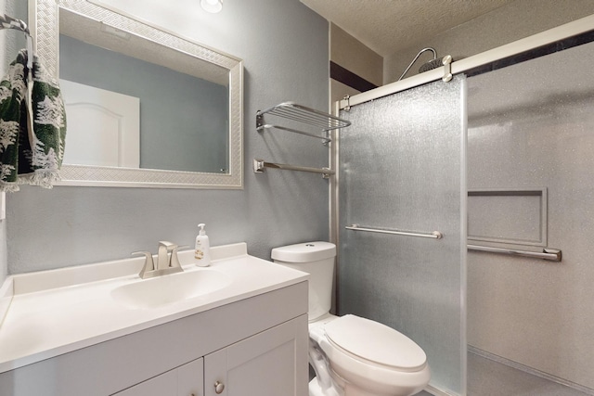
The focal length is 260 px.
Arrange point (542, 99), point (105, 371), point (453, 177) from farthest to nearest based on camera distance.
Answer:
point (542, 99) → point (453, 177) → point (105, 371)

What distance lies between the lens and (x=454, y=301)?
1326 mm

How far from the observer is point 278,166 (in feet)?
4.76

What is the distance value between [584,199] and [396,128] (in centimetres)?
109

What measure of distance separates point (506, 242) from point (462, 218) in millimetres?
749

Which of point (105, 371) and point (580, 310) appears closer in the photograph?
point (105, 371)

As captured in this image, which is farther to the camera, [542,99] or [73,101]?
[542,99]

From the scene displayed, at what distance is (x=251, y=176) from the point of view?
4.60 ft

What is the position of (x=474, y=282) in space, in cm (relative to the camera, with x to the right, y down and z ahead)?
(126, 60, 183)

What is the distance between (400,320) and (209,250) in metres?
1.20

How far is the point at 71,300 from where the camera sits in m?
0.78

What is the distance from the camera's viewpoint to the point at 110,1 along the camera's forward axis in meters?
1.00

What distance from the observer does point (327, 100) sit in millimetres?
1831

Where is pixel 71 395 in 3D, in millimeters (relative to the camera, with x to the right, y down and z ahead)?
(-484, 423, 554)

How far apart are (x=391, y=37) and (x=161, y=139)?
190 cm

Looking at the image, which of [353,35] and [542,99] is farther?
[353,35]

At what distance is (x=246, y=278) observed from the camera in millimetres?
974

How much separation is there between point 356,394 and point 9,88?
4.85 feet

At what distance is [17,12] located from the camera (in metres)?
0.84

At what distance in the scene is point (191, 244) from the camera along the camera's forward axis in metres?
1.18

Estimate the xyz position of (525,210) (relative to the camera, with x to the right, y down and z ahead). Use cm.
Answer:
(146, 8, 165)

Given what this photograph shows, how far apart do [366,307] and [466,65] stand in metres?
1.49

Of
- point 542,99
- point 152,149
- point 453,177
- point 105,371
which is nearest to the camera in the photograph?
point 105,371
